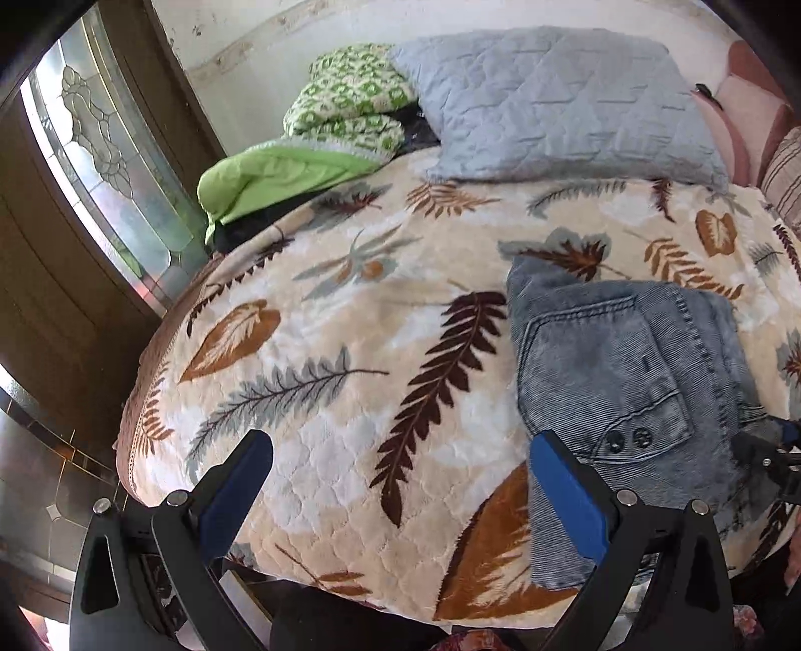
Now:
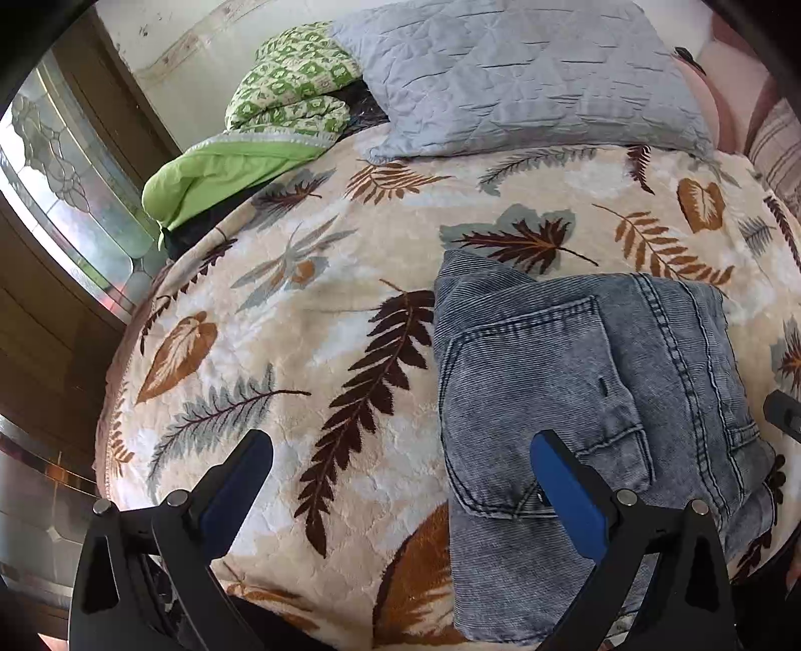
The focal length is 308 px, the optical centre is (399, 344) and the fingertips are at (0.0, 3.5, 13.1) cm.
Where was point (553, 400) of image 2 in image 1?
[609, 373]
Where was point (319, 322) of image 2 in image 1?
[395, 312]
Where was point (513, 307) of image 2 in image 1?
[576, 299]
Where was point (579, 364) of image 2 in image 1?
[626, 347]
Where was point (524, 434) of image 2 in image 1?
[592, 395]
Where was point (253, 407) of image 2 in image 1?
[325, 385]
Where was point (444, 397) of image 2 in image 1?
[524, 369]
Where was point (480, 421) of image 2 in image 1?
[557, 385]
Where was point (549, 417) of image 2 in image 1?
[608, 385]
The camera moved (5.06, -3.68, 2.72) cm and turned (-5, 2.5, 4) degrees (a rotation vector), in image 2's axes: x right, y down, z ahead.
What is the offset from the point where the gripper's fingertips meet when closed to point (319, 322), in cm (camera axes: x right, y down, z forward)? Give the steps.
Match in image 1: (395, 312)
Lens distortion: small
Without the rotation = (395, 312) rotated by (5, -2.5, -4) degrees = (378, 285)
Shift in x = 378 - 319 = 59 px
Pixels from centre = 378 - 399 = -21 px
Depth = (focal length * move right - pixels from centre * move ahead) / shift = (308 * 5.06 - (-21) * 2.72) / 59 = (1558.48 - (-57.12)) / 59 = 1615.6 / 59 = 27.4 cm
Right of the camera: about -7.4 cm
Down from the camera: about -2.0 cm
Offset = (right, down, depth) - fingertips = (-7.4, -2.0, 27.4) - (0.0, 3.5, 13.1) = (-7.4, -5.5, 14.3) cm
If I closed now, would that point be between the fingertips? no
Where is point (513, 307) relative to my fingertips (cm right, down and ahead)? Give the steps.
Match in image 1: (576, 299)
Lens distortion: too large to triangulate
Depth: about 17.3 cm
Right of the camera: about 6.8 cm
Down from the camera: about -2.2 cm
Offset = (right, down, depth) - fingertips = (6.8, -2.2, 17.3) - (0.0, 3.5, 13.1) = (6.8, -5.7, 4.2) cm
If I closed now, would that point be between the fingertips? no
